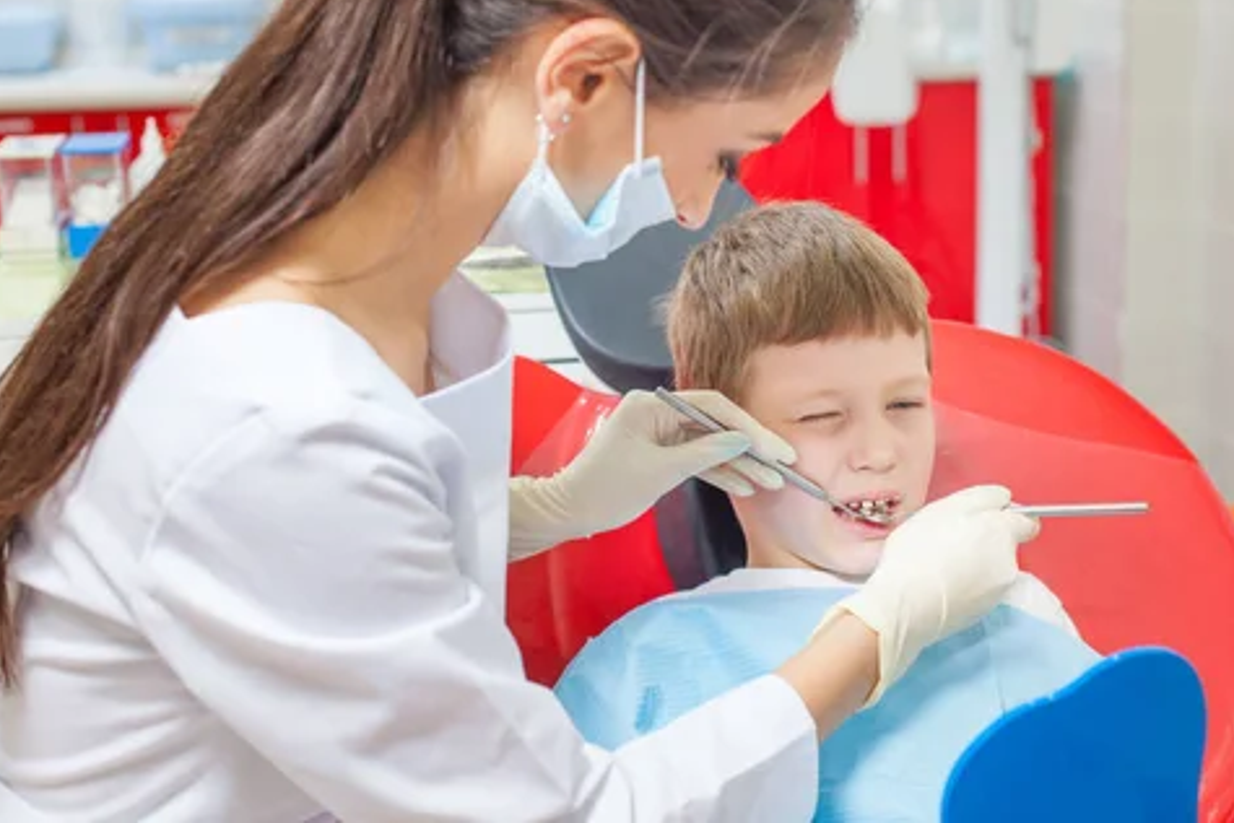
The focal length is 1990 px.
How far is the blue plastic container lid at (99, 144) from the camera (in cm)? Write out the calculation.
Edges: (62, 145), (130, 142)
True size ~ 9.1 cm
Size in pixels = sqrt((130 - 62)**2 + (145 - 142)**2) = 68 px
Distance from the camera = focal length * true size / size in pixels = 1990 * 9.1 / 68 = 266.3 cm
